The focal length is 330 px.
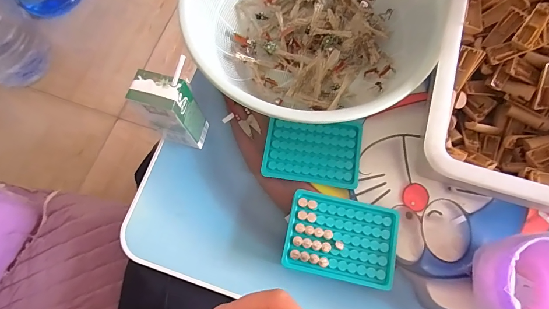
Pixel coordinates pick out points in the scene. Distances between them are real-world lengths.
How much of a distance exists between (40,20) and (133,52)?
0.999 feet

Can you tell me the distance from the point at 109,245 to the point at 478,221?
21.19 inches

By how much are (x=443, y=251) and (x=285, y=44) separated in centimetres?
36.3

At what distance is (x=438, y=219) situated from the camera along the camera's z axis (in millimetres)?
433

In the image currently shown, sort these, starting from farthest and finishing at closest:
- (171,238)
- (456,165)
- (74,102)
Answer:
1. (74,102)
2. (171,238)
3. (456,165)

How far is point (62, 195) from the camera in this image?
0.540m

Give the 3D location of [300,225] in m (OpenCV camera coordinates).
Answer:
(0.032, 0.086, 0.396)

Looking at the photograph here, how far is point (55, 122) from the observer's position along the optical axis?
3.541 ft

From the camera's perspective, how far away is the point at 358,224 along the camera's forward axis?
402 mm

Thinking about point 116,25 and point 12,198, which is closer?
point 12,198

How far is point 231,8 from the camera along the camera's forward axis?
0.500 m

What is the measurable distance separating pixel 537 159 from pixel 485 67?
12.0cm

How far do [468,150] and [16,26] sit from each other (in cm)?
120.1

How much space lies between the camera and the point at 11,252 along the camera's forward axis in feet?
1.653

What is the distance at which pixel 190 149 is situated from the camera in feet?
1.505

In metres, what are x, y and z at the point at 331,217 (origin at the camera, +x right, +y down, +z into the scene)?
(0.071, 0.078, 0.404)

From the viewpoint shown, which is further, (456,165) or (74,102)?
(74,102)

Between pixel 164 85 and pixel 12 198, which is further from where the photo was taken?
pixel 12 198

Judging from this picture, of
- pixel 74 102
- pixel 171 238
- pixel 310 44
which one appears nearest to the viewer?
pixel 171 238

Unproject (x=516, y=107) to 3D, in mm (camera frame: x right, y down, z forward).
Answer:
(289, -56, 389)

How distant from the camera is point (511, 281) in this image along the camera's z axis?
328 millimetres

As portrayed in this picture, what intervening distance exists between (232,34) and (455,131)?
34.2 cm

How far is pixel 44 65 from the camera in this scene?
3.602ft
